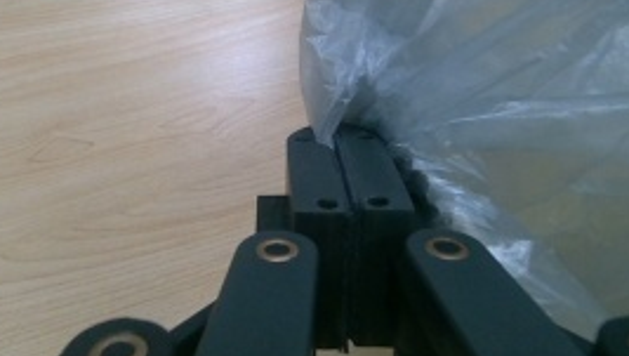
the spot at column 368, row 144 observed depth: 10 centimetres
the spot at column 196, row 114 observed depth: 29 centimetres
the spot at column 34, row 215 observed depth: 23 centimetres
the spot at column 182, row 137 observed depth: 28 centimetres
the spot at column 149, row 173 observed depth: 26 centimetres
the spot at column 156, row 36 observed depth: 34 centimetres
